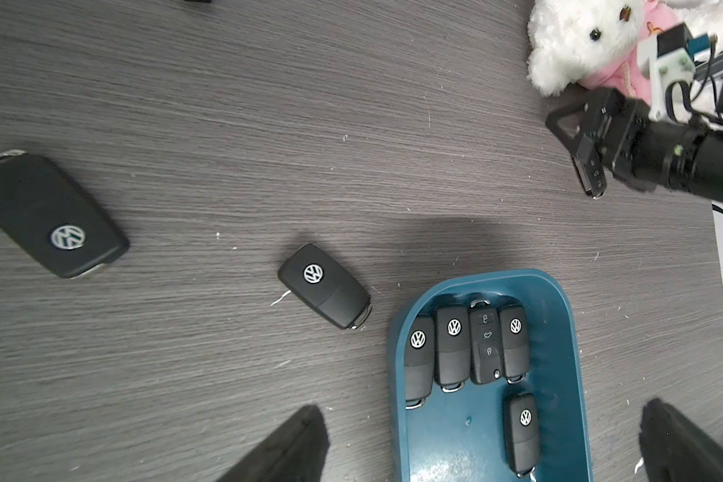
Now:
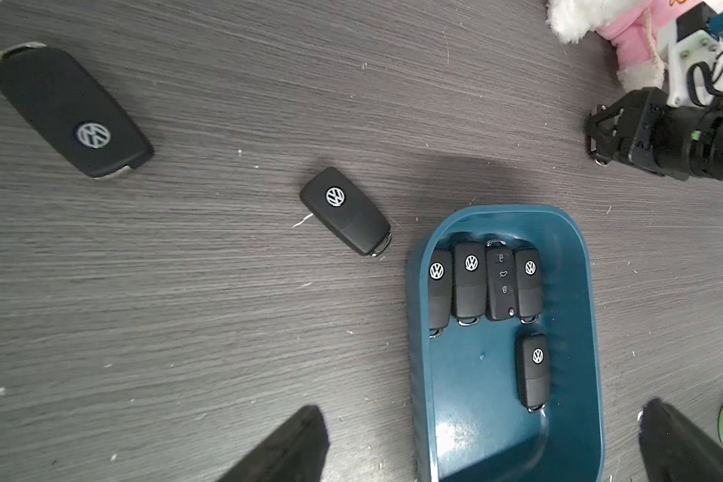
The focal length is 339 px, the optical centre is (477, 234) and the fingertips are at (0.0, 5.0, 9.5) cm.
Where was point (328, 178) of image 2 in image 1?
[306, 255]
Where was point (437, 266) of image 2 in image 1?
[418, 334]
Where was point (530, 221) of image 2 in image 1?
[512, 282]
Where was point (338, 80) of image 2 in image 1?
[318, 154]
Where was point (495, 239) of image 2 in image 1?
[479, 298]
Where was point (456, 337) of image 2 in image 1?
[440, 404]
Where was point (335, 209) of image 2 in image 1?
[313, 286]
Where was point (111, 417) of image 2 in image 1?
out of view
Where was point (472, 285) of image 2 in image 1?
[455, 350]
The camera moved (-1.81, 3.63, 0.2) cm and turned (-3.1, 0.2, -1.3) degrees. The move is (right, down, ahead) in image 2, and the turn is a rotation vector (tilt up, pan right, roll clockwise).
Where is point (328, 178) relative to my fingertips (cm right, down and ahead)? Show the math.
Match in image 1: (306, 255)
Lens distortion: small, but non-square pixels can throw off triangulation
Depth by eye: about 24.4 cm
Right of the camera: about -10.8 cm
Down from the camera: about -3.8 cm
From the fingertips = (right, down, depth) - fingertips = (-10.8, -3.8, 24.4) - (0.0, 5.0, 9.5) = (-10.8, -8.8, 14.9) cm
Would the fingertips close on that exact spot? no
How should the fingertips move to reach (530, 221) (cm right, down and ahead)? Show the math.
Match in image 1: (512, 282)
Lens distortion: small, but non-square pixels can throw off triangulation
Depth by eye: about 30.4 cm
Right of the camera = (x - centre x) * depth / focal length = (530 - 477) * 30.4 / 339 = 4.8 cm
Down from the camera = (y - centre y) * depth / focal length = (221 - 234) * 30.4 / 339 = -1.2 cm
From the fingertips = (right, down, depth) - fingertips = (4.8, -1.2, 30.4) - (0.0, 5.0, 9.5) = (4.8, -6.2, 20.9) cm
Would the fingertips close on that exact spot? no
